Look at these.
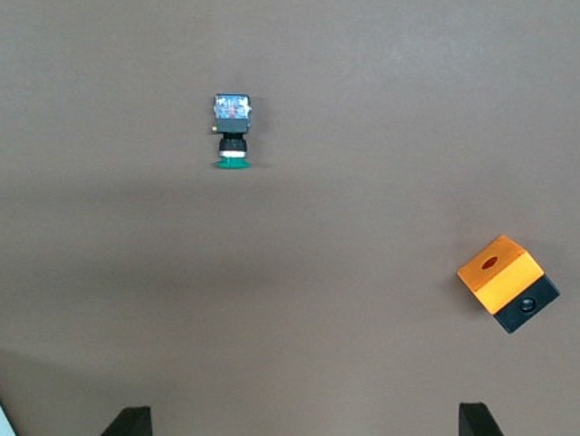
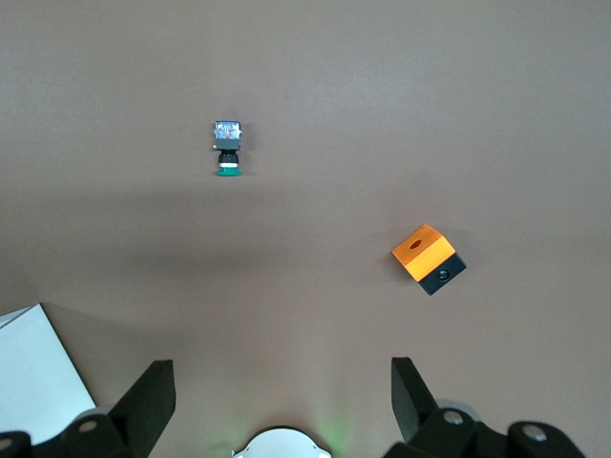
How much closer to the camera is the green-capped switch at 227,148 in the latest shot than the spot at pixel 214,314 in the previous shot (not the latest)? 104 millimetres
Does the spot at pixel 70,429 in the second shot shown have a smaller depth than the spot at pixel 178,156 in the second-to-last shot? yes
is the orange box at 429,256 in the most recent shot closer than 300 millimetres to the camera no
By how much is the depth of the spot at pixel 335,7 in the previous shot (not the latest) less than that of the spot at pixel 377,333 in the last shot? 98 millimetres
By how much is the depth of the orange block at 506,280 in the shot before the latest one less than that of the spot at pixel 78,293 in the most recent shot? 81 millimetres
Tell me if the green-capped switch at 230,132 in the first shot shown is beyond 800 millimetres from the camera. no
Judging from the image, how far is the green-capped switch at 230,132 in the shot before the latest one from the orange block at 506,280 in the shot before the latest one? 331 millimetres
